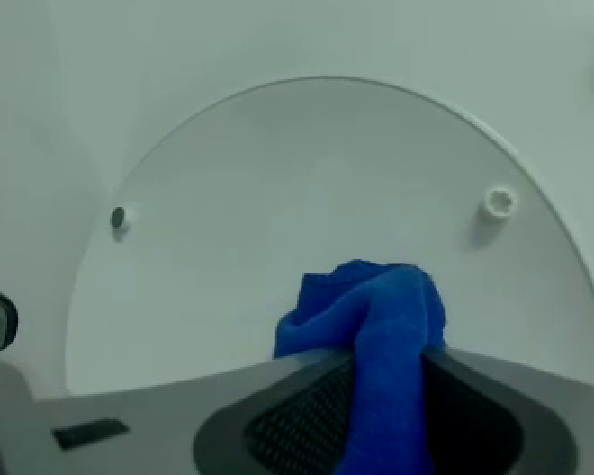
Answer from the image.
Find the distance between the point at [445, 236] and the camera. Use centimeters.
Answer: 11.7 centimeters
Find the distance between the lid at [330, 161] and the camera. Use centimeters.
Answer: 14.9 centimeters
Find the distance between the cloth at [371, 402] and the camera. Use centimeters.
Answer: 9.1 centimeters
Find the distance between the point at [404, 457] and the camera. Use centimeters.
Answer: 8.0 centimeters
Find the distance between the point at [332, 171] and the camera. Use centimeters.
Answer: 14.8 centimeters
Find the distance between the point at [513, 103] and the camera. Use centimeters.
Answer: 29.6 centimeters
